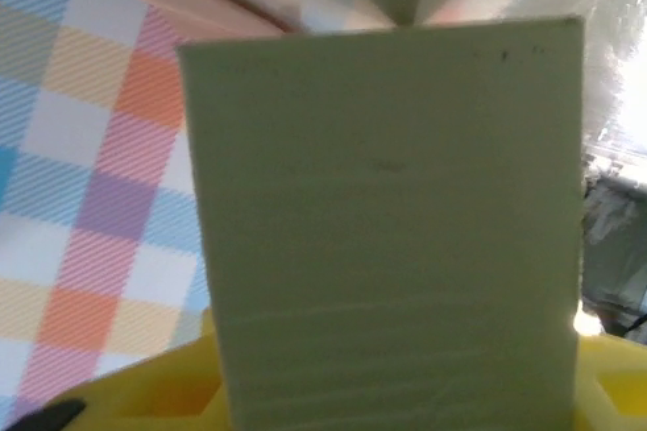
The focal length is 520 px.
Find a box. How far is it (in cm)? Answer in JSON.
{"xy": [381, 226], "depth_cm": 5.5}
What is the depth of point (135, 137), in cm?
71.8
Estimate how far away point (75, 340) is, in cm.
74.4
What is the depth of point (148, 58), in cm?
70.4
